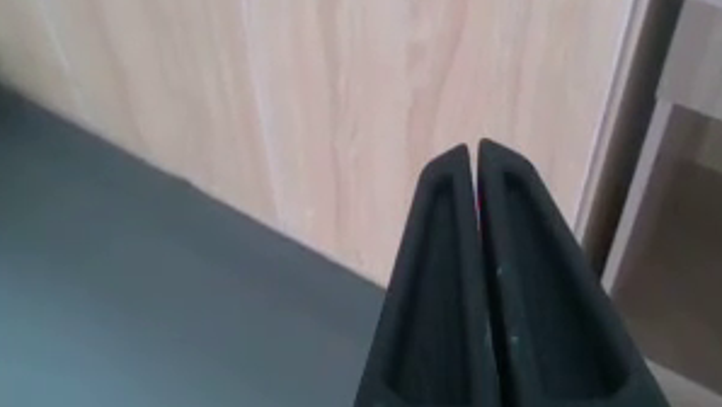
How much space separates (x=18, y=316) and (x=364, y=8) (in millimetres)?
767

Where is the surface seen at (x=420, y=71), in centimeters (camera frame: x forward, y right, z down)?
(87.6, 6.6, -14.4)

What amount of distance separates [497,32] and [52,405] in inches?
32.57

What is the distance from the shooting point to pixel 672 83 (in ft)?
2.427

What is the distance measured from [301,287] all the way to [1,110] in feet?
2.353

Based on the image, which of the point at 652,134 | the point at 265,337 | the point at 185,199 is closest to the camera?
the point at 652,134

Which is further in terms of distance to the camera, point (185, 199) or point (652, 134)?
point (185, 199)

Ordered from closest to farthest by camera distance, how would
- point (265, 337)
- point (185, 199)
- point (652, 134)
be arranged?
1. point (652, 134)
2. point (265, 337)
3. point (185, 199)

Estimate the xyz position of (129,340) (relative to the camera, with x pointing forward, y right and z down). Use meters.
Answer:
(1.213, -0.351, 0.211)

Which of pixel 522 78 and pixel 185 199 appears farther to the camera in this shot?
pixel 185 199

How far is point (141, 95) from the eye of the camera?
3.981 feet

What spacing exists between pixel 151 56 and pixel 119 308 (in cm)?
39.8

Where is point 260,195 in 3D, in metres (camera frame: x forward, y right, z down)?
(1.217, -0.153, -0.010)

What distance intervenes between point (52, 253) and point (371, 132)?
0.639 m

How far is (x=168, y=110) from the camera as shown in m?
1.206

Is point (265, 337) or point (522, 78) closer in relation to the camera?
point (522, 78)

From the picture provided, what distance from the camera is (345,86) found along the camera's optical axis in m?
0.956

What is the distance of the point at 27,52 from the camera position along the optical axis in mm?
1314

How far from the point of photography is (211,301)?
1.251 m

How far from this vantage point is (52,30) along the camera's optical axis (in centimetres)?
123.0

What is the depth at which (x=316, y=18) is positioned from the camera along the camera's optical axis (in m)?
0.907

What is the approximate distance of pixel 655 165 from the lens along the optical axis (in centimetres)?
83.7

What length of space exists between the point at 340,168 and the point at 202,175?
0.997 ft
